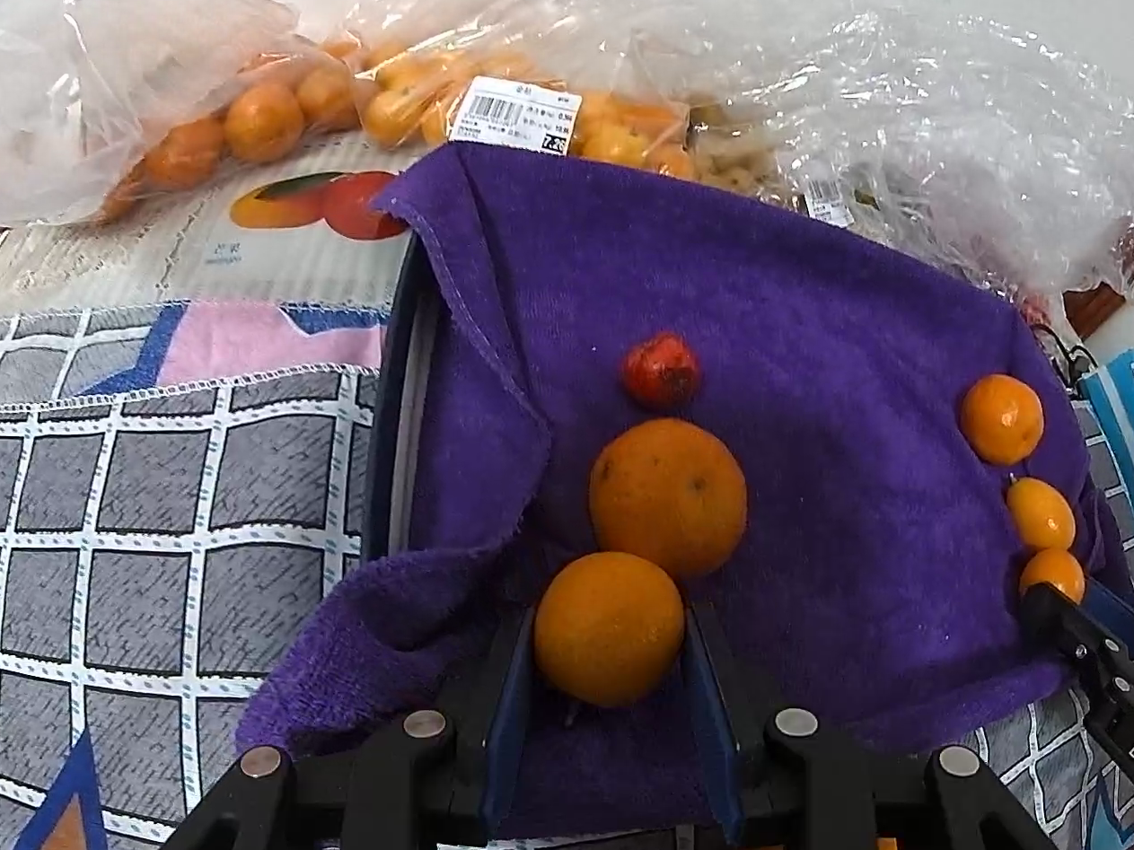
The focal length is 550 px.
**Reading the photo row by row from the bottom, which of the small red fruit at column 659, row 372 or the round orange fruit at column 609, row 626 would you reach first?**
The round orange fruit.

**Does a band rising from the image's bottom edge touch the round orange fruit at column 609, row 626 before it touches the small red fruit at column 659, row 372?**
Yes.

